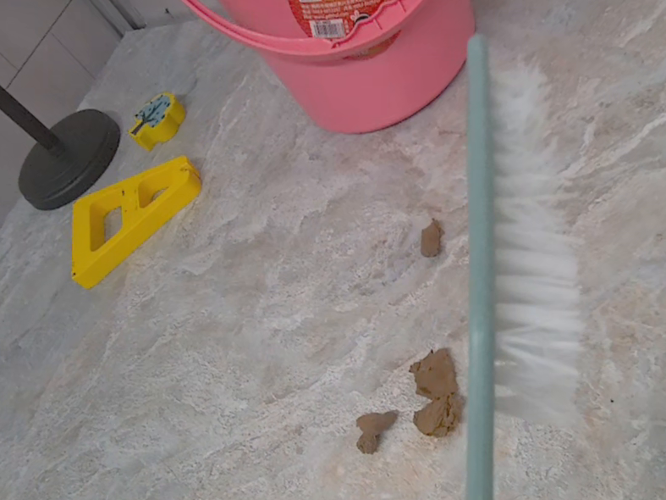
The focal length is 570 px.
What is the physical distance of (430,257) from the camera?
1.287ft

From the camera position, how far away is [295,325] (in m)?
0.422

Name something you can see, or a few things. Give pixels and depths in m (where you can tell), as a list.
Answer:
- yellow triangle block [85,256]: 0.577 m
- bucket [386,80]: 0.446 m
- brush [478,373]

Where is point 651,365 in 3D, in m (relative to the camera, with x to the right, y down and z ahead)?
(0.167, 0.054, 0.270)

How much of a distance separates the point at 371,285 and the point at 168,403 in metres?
0.169

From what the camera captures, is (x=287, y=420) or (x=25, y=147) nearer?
(x=287, y=420)

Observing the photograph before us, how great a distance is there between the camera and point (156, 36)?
807mm

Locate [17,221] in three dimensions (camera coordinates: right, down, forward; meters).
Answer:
(-0.319, -0.016, 0.720)

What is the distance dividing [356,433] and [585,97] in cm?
27.0

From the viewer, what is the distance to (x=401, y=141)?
474 mm

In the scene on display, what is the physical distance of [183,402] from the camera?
0.436 meters

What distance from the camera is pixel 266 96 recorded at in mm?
609

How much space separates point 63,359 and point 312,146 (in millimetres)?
267

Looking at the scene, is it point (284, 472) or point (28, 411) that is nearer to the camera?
point (284, 472)

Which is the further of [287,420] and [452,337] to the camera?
[287,420]

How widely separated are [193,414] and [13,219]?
1.301 feet

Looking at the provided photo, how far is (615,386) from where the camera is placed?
27.3cm

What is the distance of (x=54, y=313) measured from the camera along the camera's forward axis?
0.585 m
